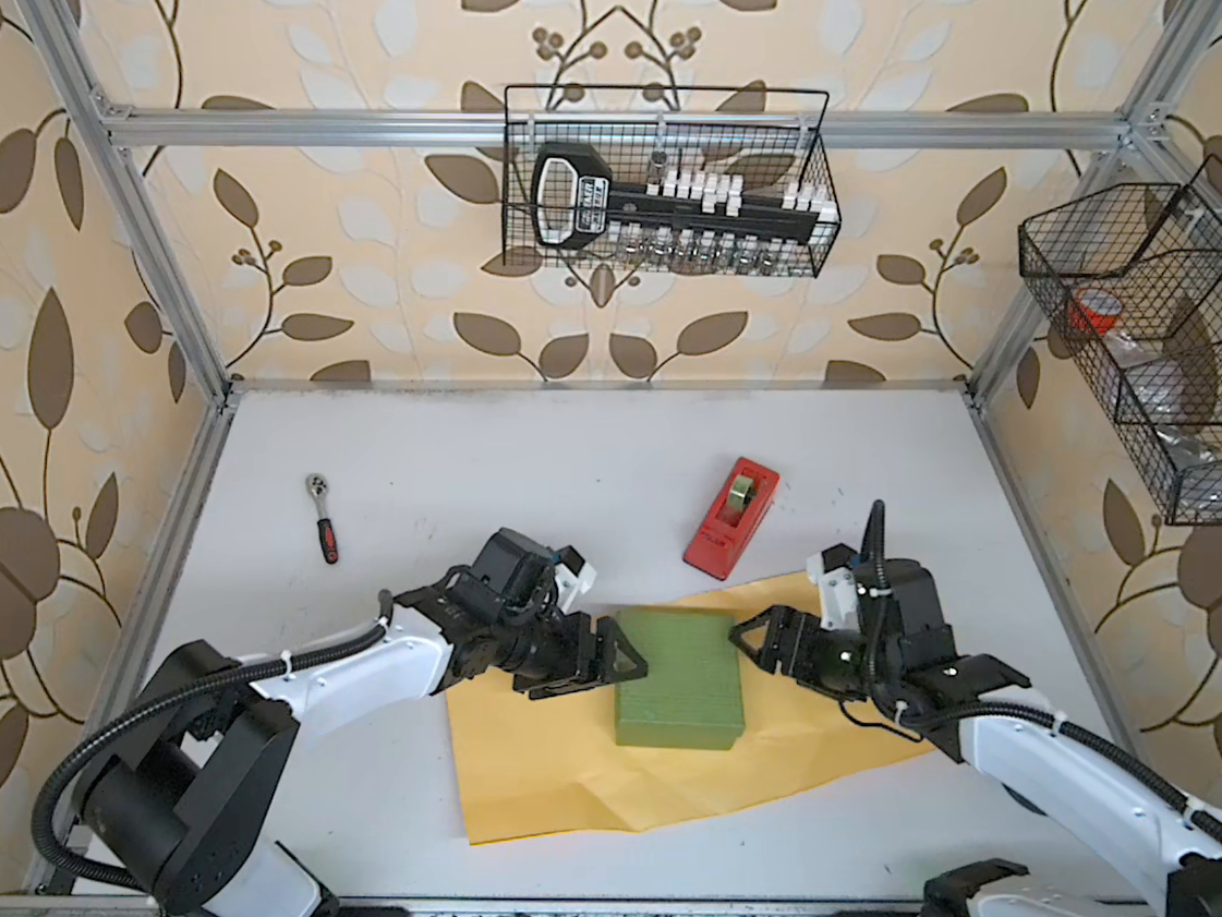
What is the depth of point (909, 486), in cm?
110.9
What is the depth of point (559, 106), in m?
0.930
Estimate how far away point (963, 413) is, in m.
1.195
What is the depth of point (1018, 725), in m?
0.567
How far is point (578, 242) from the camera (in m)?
0.900
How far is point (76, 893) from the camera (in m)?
0.803
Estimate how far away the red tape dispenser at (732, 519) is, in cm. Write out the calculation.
Edges: (703, 576), (760, 462)
Real size: about 16.7 cm
Size in the image = sqrt((760 - 703)^2 + (576 - 462)^2) = 127 px
Focal length: about 800 px
Depth = focal length * real size / size in the image = 800 * 16.7 / 127 = 105.2 cm
